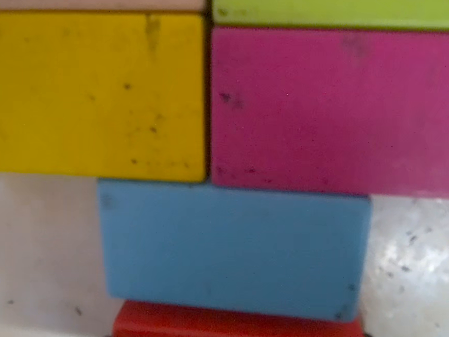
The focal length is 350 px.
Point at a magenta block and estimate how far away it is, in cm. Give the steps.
Location: (414, 114)
Edge pixels: (382, 193), (389, 31)
Span in the image = sqrt((389 - 382)**2 + (193 - 31)**2) = 162 px
Actual span ~ 2.8 cm
Distance = focal length * actual span / span in the image = 350 * 2.8 / 162 = 6.0 cm
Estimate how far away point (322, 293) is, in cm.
7.6
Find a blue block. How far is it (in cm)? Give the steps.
Location: (202, 245)
Edge pixels: (102, 238), (363, 260)
Span in the image = sqrt((363 - 102)**2 + (260 - 238)**2) = 262 px
Actual span ~ 5.7 cm
Distance = focal length * actual span / span in the image = 350 * 5.7 / 262 = 7.6 cm
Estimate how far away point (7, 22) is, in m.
0.064
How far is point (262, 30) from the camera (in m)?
0.061
